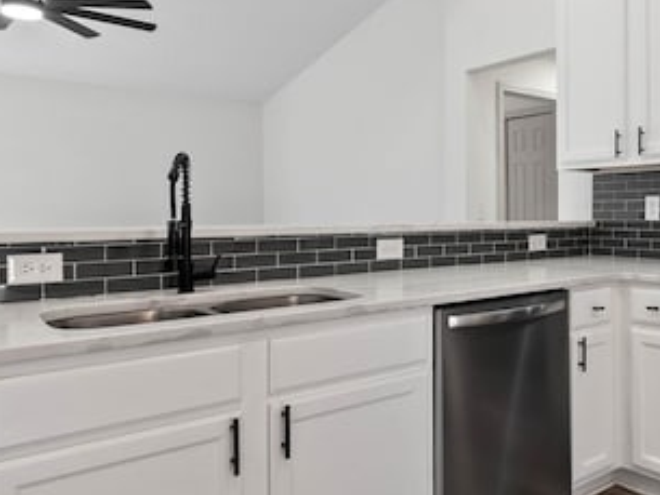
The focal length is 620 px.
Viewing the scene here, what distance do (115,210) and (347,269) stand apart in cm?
530

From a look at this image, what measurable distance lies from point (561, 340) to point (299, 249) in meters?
1.00

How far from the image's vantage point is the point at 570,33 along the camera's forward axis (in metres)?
2.79

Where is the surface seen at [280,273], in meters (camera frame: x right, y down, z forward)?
(-0.15, 0.09, 2.29)

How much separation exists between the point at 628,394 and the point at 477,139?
2.32 m

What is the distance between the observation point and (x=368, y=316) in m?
1.76

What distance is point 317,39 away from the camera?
6375mm

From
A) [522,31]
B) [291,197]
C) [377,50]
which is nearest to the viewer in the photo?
[522,31]

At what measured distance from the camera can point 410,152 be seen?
17.5 ft

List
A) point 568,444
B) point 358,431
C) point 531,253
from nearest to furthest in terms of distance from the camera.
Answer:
point 358,431, point 568,444, point 531,253

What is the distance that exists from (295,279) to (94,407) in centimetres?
99

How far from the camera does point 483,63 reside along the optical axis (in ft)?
13.1

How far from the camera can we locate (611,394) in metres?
2.28

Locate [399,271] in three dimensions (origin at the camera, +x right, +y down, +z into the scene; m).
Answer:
(0.30, 0.10, 2.55)

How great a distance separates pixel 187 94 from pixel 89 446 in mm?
6494

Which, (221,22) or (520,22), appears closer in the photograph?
(520,22)

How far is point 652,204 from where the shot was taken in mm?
2827

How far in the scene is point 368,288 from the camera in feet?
6.72

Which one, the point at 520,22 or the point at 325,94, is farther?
the point at 325,94

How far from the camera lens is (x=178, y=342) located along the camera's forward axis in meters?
1.50

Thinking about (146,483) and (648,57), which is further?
(648,57)

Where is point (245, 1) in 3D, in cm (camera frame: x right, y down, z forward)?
(-67, -212, 560)

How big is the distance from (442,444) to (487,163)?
8.97 feet
